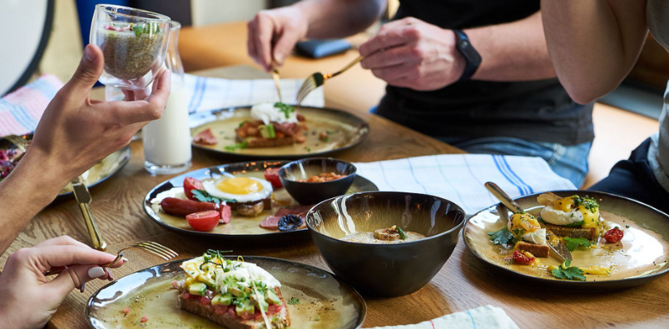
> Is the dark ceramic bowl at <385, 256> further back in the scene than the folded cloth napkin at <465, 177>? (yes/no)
no
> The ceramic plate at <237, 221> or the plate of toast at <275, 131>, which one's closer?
The ceramic plate is closest.
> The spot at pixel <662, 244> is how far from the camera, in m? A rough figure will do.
1.02 m, roughly.
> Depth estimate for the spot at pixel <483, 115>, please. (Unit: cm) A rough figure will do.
I'd say 154 cm.
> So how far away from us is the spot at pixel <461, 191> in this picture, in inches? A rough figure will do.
Approximately 48 in.
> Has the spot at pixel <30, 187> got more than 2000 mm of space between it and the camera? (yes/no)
no
